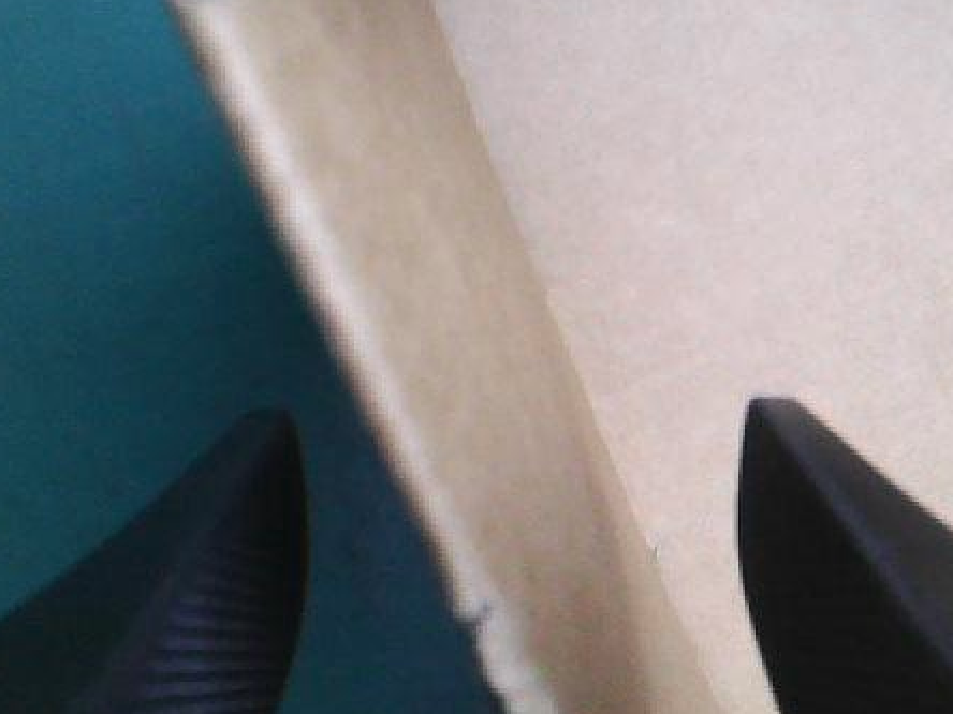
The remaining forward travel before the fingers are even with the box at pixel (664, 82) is 6.4 cm.
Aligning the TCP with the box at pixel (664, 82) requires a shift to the right.
